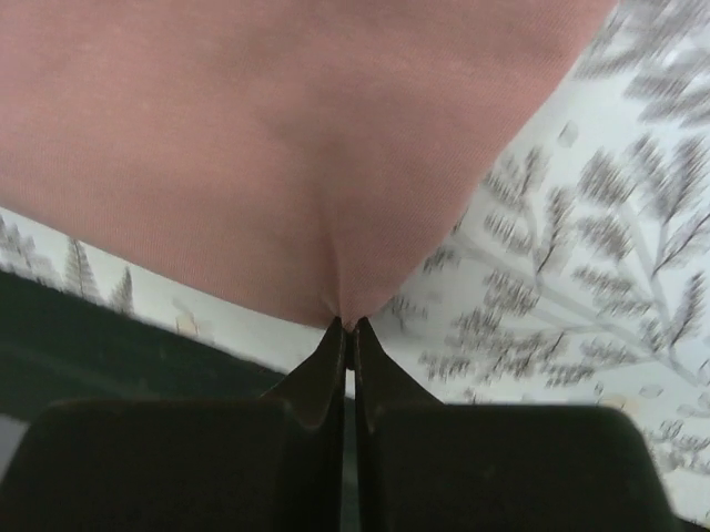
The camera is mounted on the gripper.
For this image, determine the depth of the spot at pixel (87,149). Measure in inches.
4.9 inches
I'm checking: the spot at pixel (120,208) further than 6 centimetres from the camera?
yes
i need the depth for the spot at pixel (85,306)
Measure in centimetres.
17.4 centimetres
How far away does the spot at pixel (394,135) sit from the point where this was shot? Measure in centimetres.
11.1 centimetres
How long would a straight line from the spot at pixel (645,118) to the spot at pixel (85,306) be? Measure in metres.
0.198 metres
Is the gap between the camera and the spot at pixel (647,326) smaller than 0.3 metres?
yes
